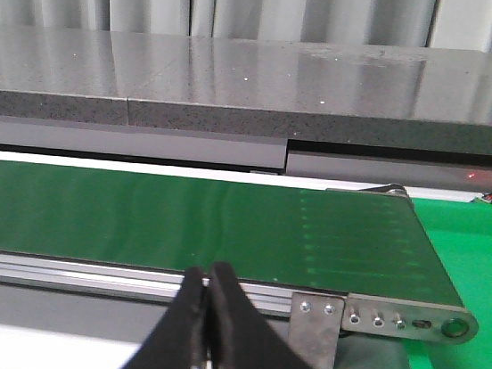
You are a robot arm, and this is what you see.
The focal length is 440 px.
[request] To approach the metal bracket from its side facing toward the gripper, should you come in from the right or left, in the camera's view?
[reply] left
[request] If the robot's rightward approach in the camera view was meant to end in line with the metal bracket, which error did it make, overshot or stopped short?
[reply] stopped short
